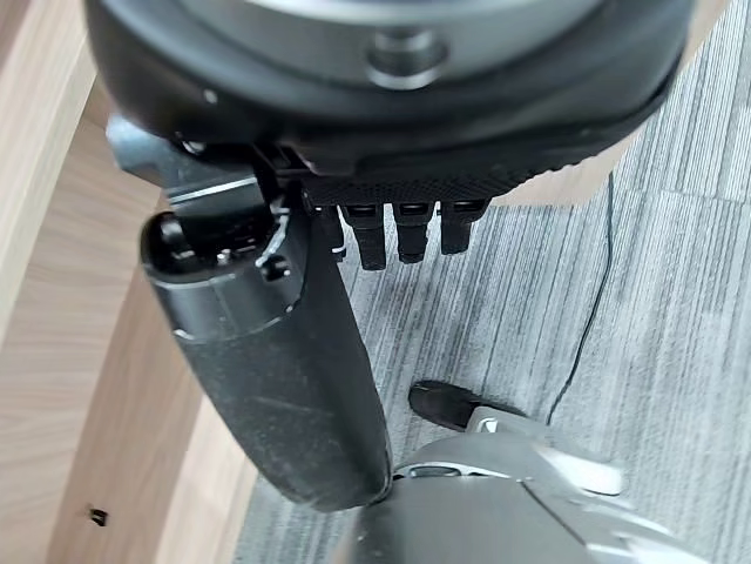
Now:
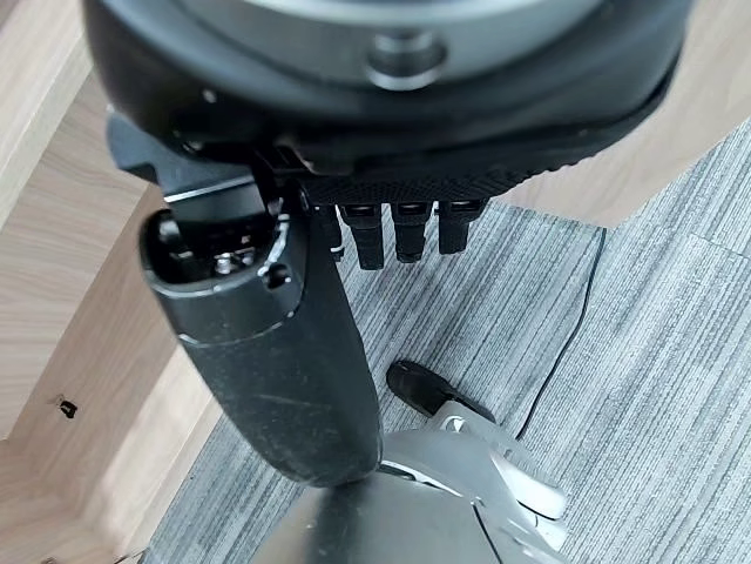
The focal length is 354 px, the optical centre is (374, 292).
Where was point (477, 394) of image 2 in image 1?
[502, 395]
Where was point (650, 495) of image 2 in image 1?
[703, 453]
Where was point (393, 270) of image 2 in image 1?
[389, 295]
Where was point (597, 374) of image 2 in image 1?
[614, 345]
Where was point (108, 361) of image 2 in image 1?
[129, 457]
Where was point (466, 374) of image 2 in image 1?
[486, 378]
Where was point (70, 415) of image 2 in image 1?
[102, 523]
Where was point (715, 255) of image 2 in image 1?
[690, 204]
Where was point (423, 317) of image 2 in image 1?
[429, 333]
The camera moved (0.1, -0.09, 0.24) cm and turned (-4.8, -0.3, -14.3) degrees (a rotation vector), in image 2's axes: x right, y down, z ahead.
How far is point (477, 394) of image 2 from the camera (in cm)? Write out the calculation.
Same point in image 1: (502, 395)
Lens distortion: small
Corrected for the turn = (502, 395) rotated by (4.8, 0.3, 14.3) degrees = (476, 392)
Parallax in y = 392 - 394 = -2 px, too small to triangulate
Estimated depth ~ 56.2 cm
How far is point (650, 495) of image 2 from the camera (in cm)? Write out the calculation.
Same point in image 1: (703, 453)
Lens distortion: small
Corrected for the turn = (703, 453) rotated by (4.8, 0.3, 14.3) degrees = (648, 492)
Parallax in y = 492 - 495 = -3 px, too small to triangulate
Estimated depth ~ 51.6 cm
